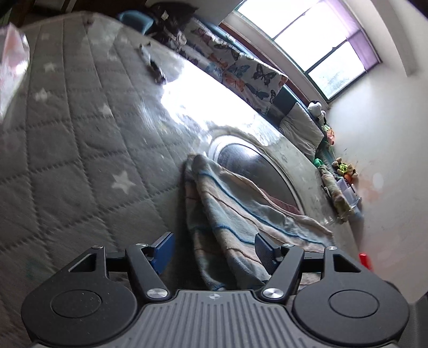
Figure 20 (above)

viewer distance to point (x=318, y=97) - 251.2 centimetres
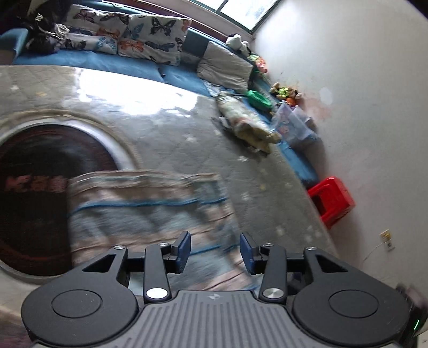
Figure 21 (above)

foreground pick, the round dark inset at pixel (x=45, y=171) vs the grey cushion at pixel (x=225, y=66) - the round dark inset
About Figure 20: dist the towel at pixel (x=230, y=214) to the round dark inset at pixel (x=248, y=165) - 16.4 centimetres
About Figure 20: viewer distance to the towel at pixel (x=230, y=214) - 20.8 centimetres
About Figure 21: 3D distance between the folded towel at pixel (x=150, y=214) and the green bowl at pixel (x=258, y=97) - 200.1 centimetres
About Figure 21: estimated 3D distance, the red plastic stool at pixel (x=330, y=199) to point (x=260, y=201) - 117.5 centimetres
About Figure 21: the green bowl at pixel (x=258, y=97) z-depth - 188.4 centimetres
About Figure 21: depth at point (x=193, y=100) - 50.2 centimetres
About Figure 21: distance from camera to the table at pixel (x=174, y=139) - 35.7 centimetres
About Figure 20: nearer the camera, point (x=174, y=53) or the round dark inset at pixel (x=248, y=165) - the round dark inset at pixel (x=248, y=165)
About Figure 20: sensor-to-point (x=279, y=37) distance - 202.2 centimetres
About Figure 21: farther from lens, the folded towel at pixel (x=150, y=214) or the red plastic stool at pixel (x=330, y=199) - the red plastic stool
